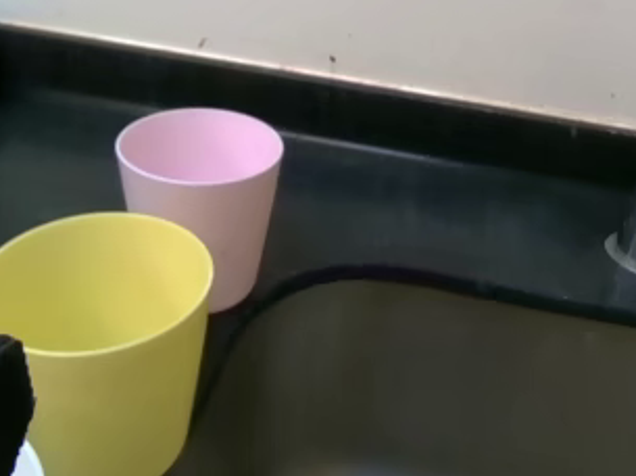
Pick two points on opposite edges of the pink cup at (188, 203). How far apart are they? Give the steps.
True size ~ 6.7 cm
Edge pixels: (123, 189), (267, 220)
Apparent size = sqrt((267 - 123)**2 + (220 - 189)**2) = 147 px
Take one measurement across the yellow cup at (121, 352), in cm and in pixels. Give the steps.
True size ~ 9.8 cm
Edge pixels: (62, 220), (170, 462)
Apparent size = sqrt((170 - 62)**2 + (462 - 220)**2) = 265 px
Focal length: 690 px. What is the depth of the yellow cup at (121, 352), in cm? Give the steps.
Distance = focal length * true size / apparent size = 690 * 9.8 / 265 = 25.5 cm
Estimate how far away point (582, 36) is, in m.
0.466
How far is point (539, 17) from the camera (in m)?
0.465
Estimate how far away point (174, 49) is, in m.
0.510
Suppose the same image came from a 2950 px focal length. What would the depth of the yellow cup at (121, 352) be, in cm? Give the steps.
Distance = focal length * true size / apparent size = 2950 * 9.8 / 265 = 109.1 cm
